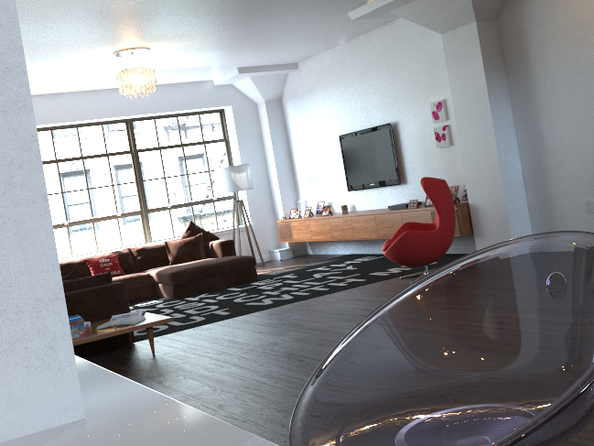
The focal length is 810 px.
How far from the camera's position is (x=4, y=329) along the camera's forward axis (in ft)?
3.96

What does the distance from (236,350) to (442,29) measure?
4.55 m

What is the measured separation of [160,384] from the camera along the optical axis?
5.48 metres

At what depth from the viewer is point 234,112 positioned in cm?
1305

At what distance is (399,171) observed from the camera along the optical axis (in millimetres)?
10565

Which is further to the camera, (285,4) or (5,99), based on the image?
(285,4)

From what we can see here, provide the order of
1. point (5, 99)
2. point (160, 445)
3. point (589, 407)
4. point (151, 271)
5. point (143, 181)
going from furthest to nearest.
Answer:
point (143, 181) > point (151, 271) > point (5, 99) > point (160, 445) > point (589, 407)

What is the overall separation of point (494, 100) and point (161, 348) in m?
4.27

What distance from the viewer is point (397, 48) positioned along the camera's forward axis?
1015 cm

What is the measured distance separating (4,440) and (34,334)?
15 centimetres

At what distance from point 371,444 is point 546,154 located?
760cm

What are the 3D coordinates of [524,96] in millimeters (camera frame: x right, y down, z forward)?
(2397, -1327, 8343)

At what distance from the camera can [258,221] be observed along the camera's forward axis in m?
13.2

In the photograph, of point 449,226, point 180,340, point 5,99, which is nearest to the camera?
point 5,99

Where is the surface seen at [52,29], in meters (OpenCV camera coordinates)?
(-2.34, -1.85, 7.88)

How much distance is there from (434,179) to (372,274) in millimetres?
1473

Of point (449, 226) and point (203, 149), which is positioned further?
point (203, 149)

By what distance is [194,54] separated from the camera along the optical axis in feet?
34.0

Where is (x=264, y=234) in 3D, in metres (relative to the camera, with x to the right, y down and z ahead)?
(-0.51, 0.19, 13.23)

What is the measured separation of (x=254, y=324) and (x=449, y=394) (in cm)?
600

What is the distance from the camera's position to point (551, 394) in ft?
3.77

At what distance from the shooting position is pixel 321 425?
3.81 ft

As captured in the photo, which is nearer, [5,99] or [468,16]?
[5,99]
